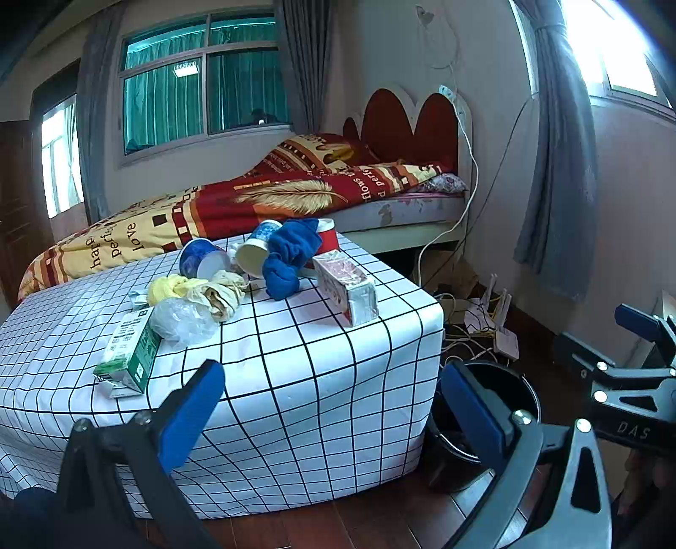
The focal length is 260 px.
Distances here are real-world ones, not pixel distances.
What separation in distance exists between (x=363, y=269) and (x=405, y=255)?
0.778m

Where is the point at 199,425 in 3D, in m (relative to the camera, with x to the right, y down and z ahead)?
(-0.052, 0.054, 0.082)

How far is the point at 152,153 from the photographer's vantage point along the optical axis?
1558mm

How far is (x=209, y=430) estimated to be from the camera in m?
0.226

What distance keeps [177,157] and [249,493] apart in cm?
225.2

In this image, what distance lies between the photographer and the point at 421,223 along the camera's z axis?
0.952 metres

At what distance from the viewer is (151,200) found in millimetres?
1465

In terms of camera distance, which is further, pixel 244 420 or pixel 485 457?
pixel 244 420

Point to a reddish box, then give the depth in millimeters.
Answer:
(347,287), 267 millimeters

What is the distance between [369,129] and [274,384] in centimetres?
179.7

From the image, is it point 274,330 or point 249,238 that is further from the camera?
point 249,238

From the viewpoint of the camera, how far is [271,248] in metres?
0.366

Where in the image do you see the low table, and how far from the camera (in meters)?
(296,380), 0.248 meters

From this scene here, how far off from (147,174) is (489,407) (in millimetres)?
2409

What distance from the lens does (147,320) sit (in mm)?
258

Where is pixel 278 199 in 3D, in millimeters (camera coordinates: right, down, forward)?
(-156, -266, 736)

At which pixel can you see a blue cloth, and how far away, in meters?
(292, 258), 0.352 meters

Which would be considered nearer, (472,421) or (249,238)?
(472,421)

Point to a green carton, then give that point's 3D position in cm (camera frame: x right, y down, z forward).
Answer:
(131, 355), at (-20.0, 6.8, 19.7)

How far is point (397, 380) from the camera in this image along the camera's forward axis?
0.319m

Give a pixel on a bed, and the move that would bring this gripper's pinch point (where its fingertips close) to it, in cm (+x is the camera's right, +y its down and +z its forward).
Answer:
[262,203], offset (-19.9, -28.4, 58.4)

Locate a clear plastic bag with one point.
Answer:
(182, 321)

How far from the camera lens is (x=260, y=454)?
0.972ft
